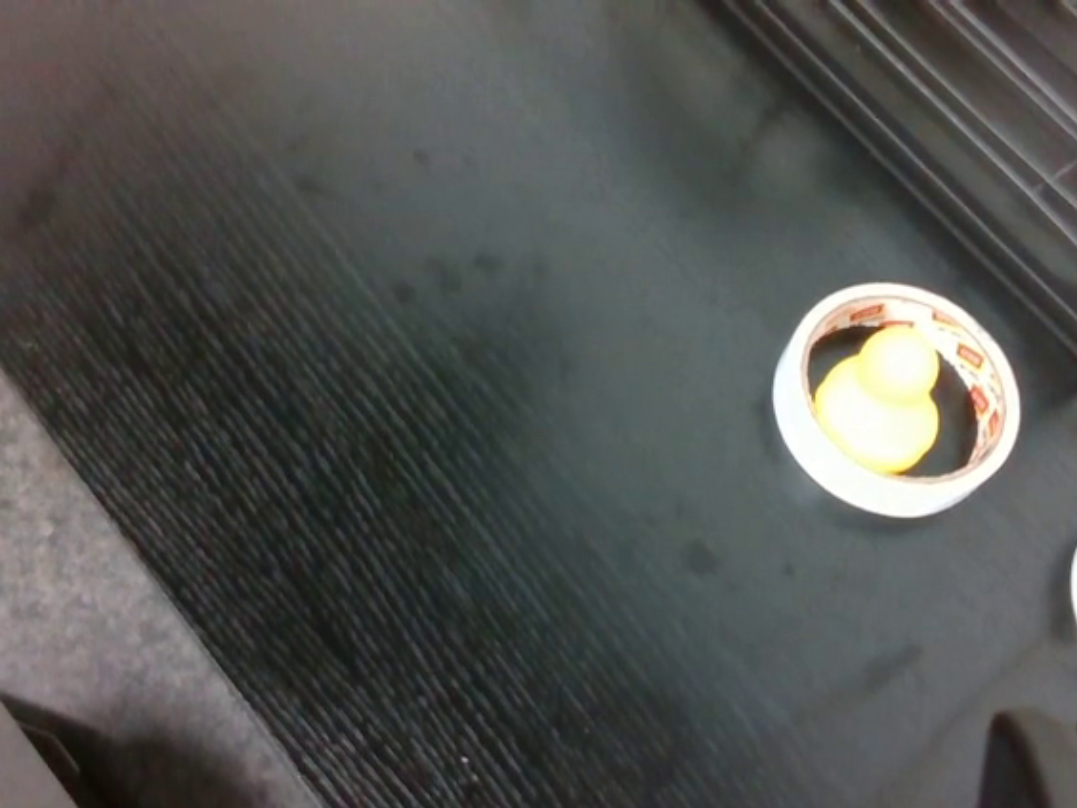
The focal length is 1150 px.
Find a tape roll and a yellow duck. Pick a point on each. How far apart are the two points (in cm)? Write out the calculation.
Tape roll: at (965, 344), depth ≈ 45.8 cm
Yellow duck: at (875, 409), depth ≈ 43.1 cm
Difference across the image ≈ 4.9 cm
Depth difference = 45.8 - 43.1 = 2.7 cm
Distance = sqrt(difference across the image^2 + depth difference^2) = sqrt(4.9^2 + 2.7^2) = 5.6 cm
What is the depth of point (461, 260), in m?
0.46
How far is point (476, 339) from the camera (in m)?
0.45
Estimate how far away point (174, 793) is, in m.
0.91
